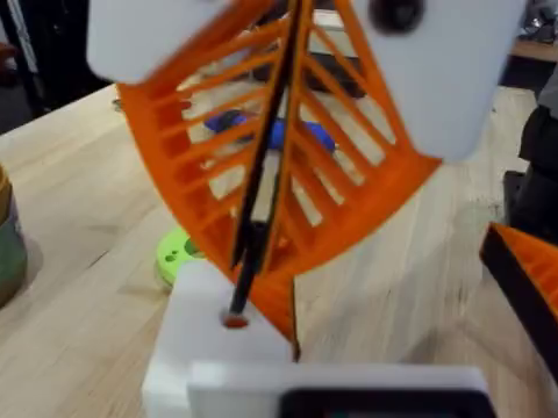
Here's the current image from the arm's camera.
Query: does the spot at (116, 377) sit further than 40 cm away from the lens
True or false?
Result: false
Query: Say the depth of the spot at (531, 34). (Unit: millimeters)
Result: That's 1577 mm.
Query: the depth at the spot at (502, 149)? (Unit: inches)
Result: Estimated at 24.6 in.
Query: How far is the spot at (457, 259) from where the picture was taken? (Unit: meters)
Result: The depth is 0.424 m.
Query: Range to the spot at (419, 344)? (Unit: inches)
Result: The depth is 13.4 in.
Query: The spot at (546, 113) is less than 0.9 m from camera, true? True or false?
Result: true
